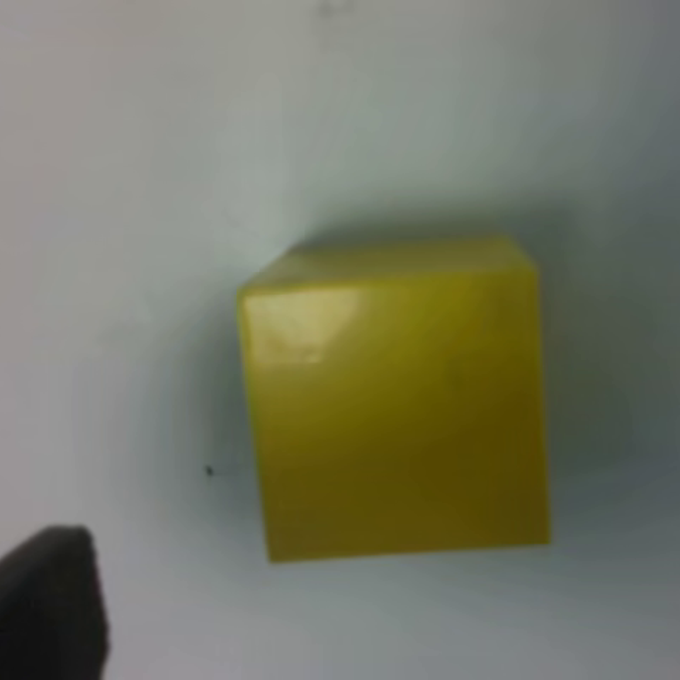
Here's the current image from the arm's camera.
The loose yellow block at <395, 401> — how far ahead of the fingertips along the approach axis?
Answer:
6 millimetres ahead.
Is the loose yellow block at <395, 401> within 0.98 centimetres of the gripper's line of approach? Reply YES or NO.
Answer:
NO
